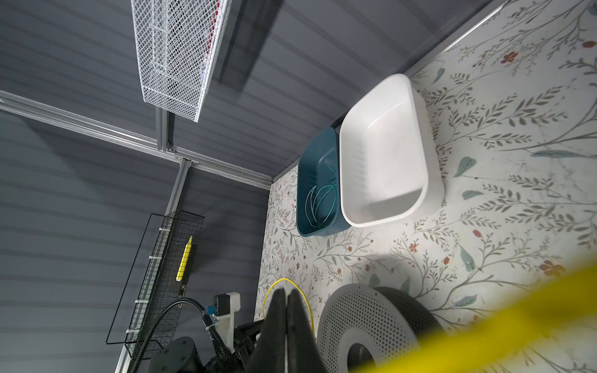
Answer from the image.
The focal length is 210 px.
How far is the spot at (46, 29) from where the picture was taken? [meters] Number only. 0.444
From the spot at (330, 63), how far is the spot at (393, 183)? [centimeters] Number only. 27.4
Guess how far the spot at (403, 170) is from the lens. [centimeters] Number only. 37.5
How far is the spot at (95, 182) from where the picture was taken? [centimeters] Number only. 70.6
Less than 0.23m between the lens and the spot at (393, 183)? no
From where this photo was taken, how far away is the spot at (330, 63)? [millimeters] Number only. 455
